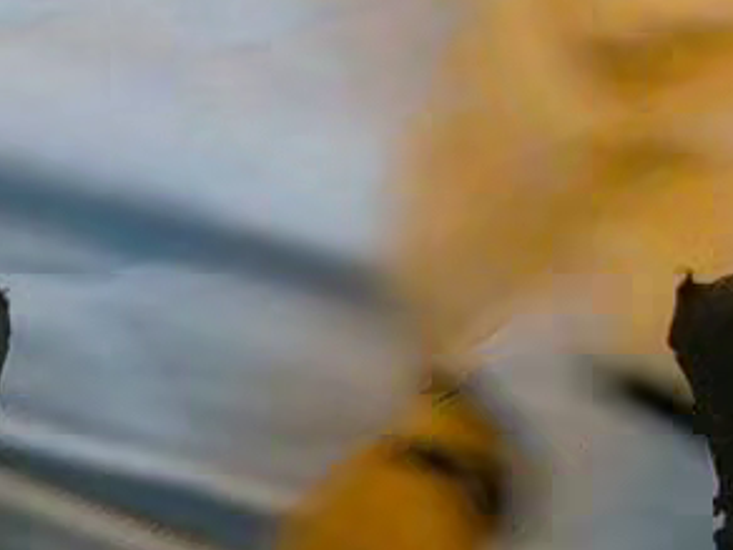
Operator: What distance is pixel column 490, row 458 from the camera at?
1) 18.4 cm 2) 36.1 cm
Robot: 1
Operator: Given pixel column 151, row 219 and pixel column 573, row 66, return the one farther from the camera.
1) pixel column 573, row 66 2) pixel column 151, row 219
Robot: 2
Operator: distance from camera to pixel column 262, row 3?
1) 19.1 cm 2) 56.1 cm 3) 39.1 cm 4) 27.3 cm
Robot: 4
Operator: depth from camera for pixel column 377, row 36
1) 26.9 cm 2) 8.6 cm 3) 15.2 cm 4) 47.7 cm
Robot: 1
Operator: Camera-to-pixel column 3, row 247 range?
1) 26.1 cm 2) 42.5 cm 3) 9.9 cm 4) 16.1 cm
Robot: 1
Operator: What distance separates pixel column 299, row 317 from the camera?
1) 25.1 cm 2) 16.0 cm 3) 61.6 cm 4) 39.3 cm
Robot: 1
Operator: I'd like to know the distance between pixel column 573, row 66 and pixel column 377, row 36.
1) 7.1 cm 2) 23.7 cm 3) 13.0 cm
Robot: 1
